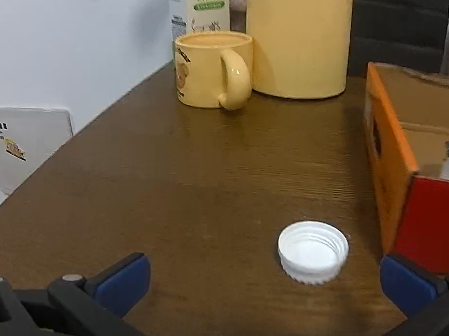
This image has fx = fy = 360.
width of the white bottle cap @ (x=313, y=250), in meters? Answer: 0.041 m.
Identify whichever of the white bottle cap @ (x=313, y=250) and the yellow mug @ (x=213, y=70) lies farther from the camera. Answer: The yellow mug.
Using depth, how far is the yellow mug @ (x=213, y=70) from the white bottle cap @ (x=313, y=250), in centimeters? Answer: 26.1 cm.
